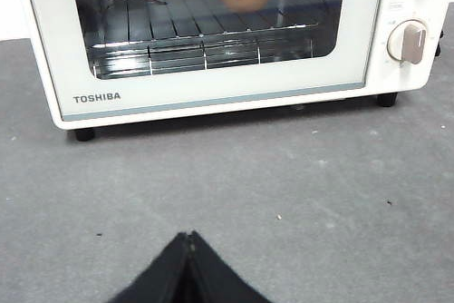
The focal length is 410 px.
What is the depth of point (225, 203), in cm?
32.5
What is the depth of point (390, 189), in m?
0.33
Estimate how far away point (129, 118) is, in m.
0.39
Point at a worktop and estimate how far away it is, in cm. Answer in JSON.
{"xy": [27, 217], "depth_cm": 32.7}
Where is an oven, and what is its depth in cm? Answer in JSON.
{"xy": [217, 93], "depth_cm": 39.1}
